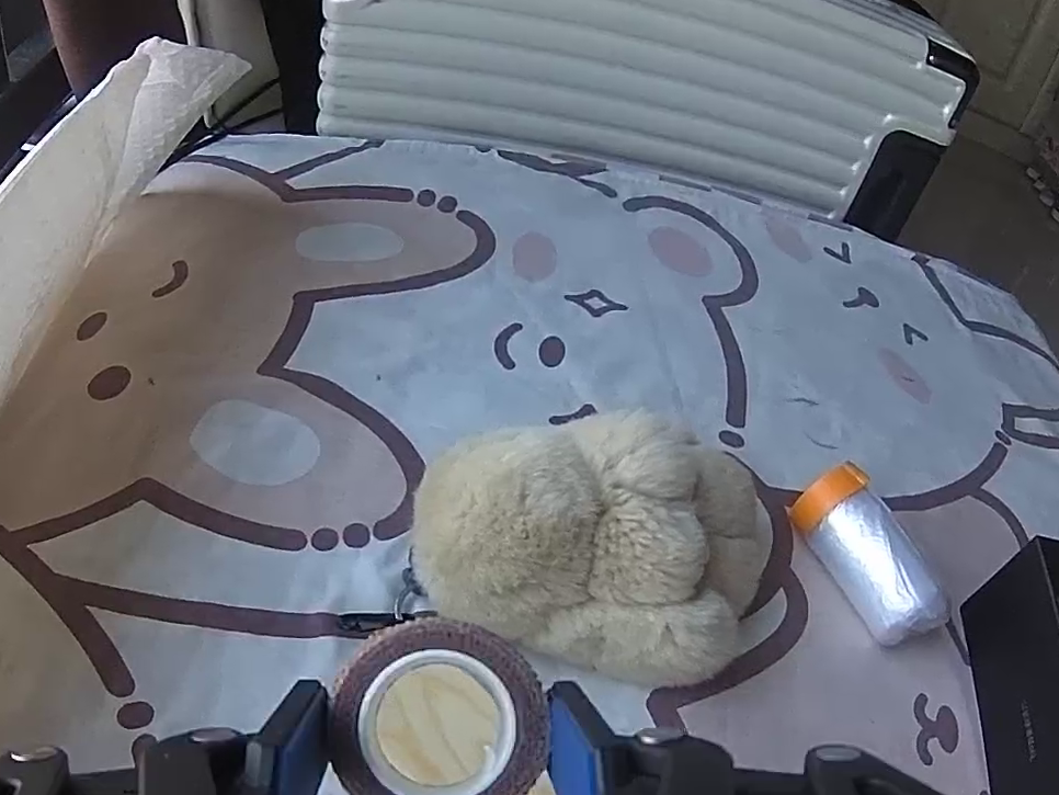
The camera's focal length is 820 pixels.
Quick check: the beige plush toy wider than 20 cm? Answer yes or no.
Answer:
No
what is distance of the orange cap to the camera
Measure in cm. Roughly is fine.
Answer:
36
Seen from the camera, which is farther off, the white ribbed suitcase or the beige plush toy?
Answer:
white ribbed suitcase
